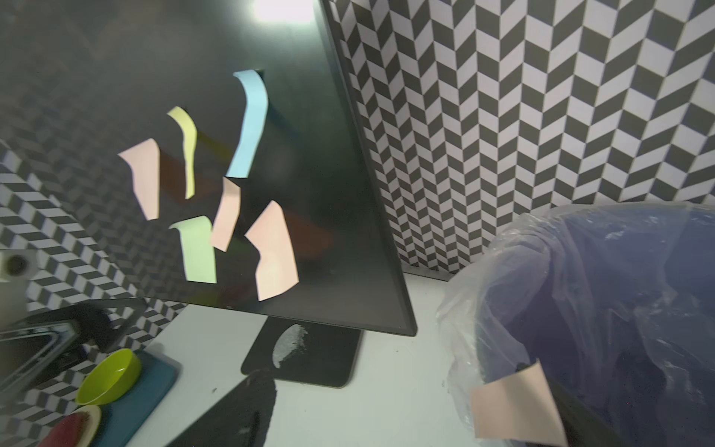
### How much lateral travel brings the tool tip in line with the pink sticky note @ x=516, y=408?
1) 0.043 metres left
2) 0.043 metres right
2

